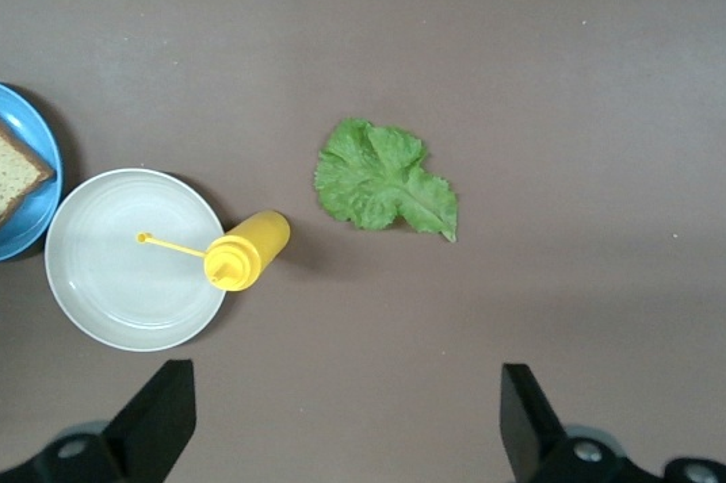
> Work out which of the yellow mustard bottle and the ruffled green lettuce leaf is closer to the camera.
yellow mustard bottle
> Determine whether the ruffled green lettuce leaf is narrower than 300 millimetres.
yes
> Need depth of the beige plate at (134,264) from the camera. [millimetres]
572
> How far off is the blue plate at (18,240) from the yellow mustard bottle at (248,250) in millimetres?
307
